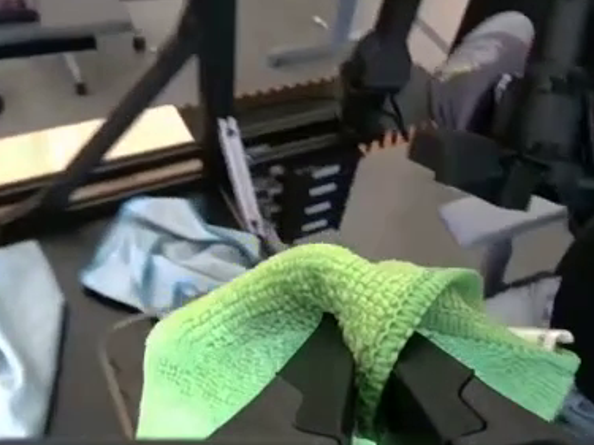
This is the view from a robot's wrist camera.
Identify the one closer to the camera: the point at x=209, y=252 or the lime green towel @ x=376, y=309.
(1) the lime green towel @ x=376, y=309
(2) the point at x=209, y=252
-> 1
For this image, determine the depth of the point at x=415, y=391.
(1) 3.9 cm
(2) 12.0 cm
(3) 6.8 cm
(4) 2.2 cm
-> 3
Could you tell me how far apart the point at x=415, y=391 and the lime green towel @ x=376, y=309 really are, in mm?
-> 20 mm.
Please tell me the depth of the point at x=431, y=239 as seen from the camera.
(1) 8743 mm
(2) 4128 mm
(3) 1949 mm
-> 3
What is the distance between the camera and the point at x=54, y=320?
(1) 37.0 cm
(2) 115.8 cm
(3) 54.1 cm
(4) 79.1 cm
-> 3
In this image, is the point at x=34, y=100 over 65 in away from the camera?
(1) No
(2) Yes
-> 2
